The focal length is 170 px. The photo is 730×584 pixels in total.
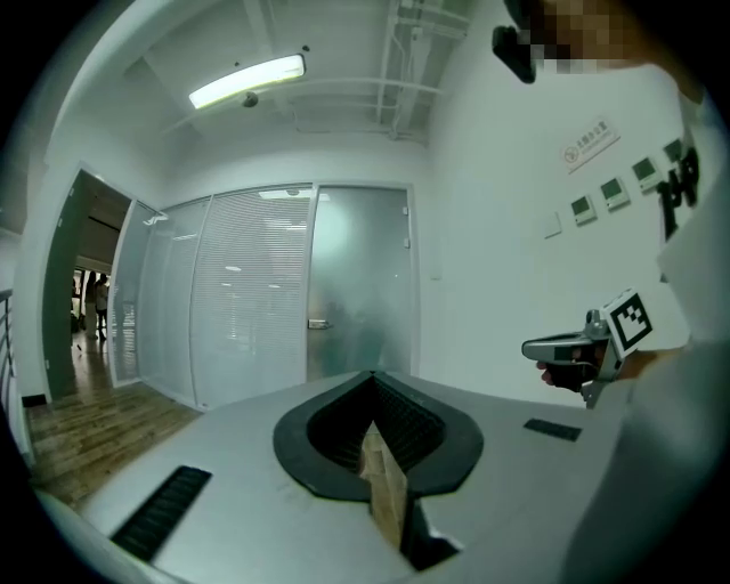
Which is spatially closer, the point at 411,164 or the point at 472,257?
the point at 472,257

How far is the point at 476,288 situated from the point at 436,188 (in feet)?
3.630

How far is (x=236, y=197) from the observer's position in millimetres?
1378

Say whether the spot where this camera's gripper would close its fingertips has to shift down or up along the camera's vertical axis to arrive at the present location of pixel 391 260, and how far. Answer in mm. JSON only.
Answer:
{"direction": "up", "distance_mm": 302}

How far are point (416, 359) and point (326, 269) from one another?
103.1cm

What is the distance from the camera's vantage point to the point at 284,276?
1336 mm

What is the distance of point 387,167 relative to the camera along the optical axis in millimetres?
1499

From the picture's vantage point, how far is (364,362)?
4.322ft

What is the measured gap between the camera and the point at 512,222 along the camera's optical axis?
646mm

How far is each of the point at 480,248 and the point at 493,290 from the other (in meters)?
0.273

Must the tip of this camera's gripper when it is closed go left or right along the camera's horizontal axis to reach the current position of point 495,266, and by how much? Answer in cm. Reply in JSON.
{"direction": "right", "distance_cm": 67.3}

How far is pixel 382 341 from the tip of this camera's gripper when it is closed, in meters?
1.291

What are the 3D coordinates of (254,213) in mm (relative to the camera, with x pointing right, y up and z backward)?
(-1046, 718, -1376)

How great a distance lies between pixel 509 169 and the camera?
0.609 m

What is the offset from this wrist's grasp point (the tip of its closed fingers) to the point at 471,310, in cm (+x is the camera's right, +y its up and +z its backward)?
(64.4, -7.5, -85.6)

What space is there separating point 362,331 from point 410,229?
3.141 ft

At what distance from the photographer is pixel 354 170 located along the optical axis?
1.470 metres

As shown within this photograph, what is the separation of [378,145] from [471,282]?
5.579ft

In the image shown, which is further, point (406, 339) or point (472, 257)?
point (406, 339)

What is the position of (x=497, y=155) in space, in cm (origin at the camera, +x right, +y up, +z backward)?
(72.4, 74.2, -66.2)

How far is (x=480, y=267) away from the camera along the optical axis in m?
0.901

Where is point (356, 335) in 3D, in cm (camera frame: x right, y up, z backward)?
(-7.9, -36.4, -133.7)

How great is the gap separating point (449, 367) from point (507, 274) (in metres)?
0.777

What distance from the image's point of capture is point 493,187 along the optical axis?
2.450 ft

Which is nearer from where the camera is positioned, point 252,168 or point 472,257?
point 472,257
